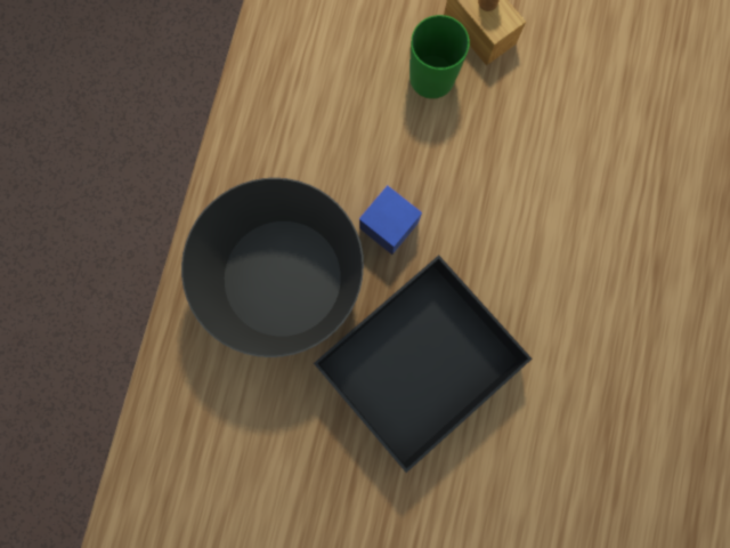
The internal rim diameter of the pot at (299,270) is 5 in.
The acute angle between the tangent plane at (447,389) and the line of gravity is 90 deg.
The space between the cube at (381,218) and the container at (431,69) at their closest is 4 in.
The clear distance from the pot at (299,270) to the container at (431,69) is 5 in.
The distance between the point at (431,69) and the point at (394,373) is 10 in.
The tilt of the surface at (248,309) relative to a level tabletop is 0 deg.
